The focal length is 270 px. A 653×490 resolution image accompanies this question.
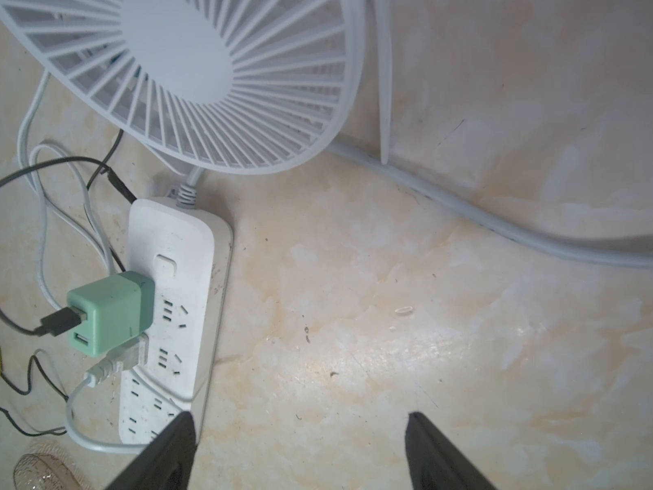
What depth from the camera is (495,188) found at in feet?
0.507

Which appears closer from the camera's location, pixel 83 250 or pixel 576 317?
pixel 576 317

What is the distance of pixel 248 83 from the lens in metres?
0.098

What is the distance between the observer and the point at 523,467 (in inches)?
7.00

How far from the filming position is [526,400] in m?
0.171

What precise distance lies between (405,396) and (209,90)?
0.200m

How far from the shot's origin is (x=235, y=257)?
0.668ft

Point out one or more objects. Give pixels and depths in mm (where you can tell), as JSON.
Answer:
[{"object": "mint-green cube adapter", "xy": [107, 311], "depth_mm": 156}, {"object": "white cord", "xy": [127, 354]}]

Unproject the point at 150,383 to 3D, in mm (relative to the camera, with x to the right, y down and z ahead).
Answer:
(-145, 106, 209)

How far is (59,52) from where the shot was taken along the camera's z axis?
3.49 inches

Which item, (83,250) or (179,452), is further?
(83,250)

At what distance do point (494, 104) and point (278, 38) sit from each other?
11.7cm

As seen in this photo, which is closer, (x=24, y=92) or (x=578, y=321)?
(x=578, y=321)

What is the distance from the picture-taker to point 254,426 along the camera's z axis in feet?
0.755

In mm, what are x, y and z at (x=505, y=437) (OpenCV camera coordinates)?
(110, 112, 177)

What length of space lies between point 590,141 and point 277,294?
0.615 ft

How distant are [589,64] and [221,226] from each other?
20.5 centimetres

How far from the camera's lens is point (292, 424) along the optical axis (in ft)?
0.718
